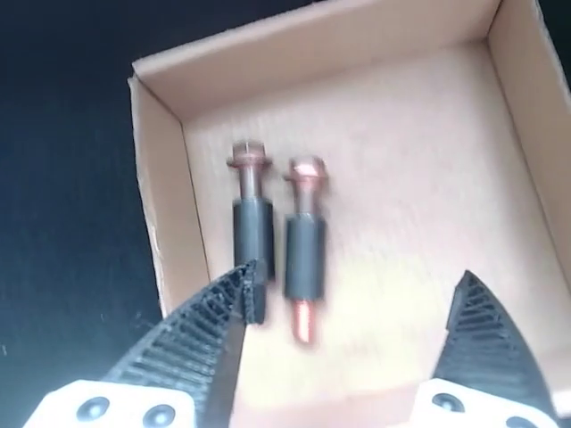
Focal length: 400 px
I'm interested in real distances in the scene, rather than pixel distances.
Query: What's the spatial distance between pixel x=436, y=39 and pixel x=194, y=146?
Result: Roughly 4.7 in.
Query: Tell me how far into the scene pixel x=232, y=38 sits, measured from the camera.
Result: That's 6.1 in.
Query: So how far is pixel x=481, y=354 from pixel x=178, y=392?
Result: The distance is about 2.5 in.
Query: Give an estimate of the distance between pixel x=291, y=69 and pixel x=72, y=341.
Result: Straight line: 6.5 in.
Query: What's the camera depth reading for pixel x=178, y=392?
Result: Somewhere near 3.1 in.
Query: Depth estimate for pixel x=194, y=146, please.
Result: Maybe 7.8 in.
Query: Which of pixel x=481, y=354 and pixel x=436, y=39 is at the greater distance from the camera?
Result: It would be pixel x=436, y=39.
